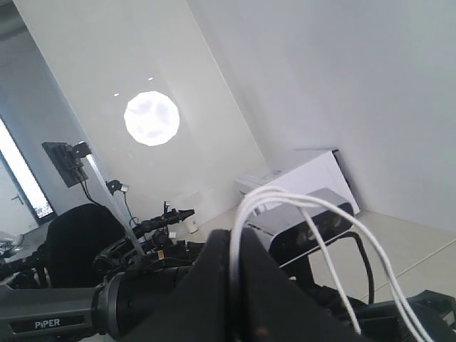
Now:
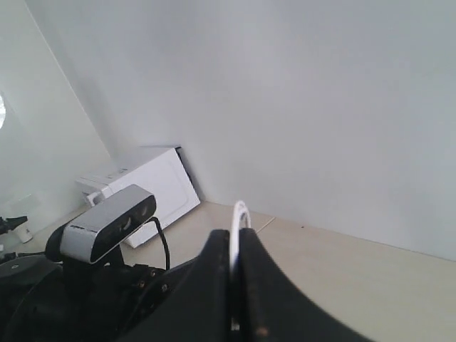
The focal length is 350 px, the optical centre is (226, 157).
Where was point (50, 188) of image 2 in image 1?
[212, 186]
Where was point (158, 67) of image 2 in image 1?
[317, 66]
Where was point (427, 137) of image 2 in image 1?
out of view
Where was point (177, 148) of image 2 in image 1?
[334, 151]
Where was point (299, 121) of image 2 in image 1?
out of view
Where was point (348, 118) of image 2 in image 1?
out of view
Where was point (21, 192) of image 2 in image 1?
[189, 188]
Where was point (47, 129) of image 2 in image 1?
[211, 133]
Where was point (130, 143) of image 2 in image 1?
[284, 146]
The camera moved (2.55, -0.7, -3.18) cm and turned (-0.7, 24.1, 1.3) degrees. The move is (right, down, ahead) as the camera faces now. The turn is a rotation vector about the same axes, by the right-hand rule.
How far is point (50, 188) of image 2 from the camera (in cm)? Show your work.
In image 1: (212, 186)
Lens distortion: small
With the camera's turn undone = (212, 186) rotated by (0.7, -24.1, -1.3) degrees = (53, 187)
Shift in x = 53 − 50 = 3 px, too small to triangulate
Depth by eye ≈ 212.2 cm
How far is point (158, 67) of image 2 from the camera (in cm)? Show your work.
In image 1: (317, 66)
Lens distortion: small
With the camera's turn undone = (317, 66) rotated by (0.7, -24.1, -1.3) degrees = (165, 63)
Shift in x = 165 − 158 = 7 px, too small to triangulate
Depth by eye ≈ 121.1 cm
